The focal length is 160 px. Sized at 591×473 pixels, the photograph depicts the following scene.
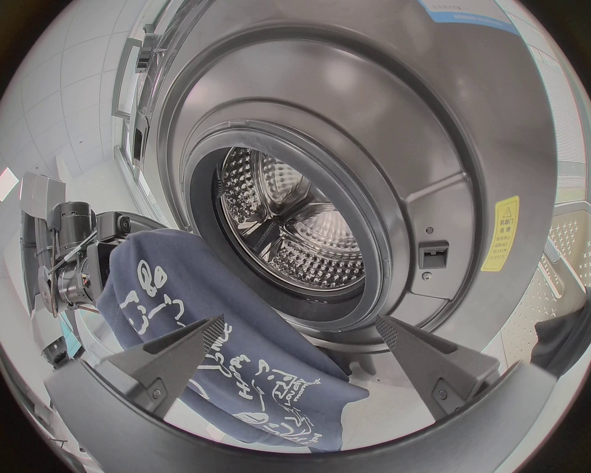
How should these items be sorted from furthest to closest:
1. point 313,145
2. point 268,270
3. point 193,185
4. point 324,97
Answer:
point 268,270 > point 193,185 > point 313,145 > point 324,97

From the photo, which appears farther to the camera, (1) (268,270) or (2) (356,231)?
(1) (268,270)

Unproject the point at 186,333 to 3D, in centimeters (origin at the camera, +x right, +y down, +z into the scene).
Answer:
(-5.3, 4.7, 6.0)

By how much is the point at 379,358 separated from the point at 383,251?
22.5 centimetres

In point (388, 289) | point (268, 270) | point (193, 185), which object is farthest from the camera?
point (268, 270)

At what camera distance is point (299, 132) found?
94 millimetres

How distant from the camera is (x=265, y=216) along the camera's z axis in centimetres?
56.1

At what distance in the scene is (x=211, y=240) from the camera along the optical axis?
0.298 metres

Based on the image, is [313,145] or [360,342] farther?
[360,342]

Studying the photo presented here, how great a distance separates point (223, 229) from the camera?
0.331 metres

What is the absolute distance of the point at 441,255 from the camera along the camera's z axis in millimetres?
87

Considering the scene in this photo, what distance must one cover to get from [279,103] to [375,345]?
0.300 metres

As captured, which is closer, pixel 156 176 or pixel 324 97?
pixel 324 97

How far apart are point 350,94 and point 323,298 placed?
30.1 cm

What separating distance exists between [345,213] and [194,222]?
10.15 inches

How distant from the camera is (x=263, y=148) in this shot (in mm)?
109

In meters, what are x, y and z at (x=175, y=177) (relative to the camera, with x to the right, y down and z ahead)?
(-0.189, -0.092, 0.206)

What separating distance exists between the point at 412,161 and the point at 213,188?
0.935ft

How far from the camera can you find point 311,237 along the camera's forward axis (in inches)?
20.49

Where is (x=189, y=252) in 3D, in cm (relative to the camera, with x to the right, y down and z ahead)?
(-10.3, 1.6, 13.7)

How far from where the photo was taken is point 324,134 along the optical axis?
8.8 centimetres

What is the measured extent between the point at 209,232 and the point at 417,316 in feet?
1.137

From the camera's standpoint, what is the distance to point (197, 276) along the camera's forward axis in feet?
0.439
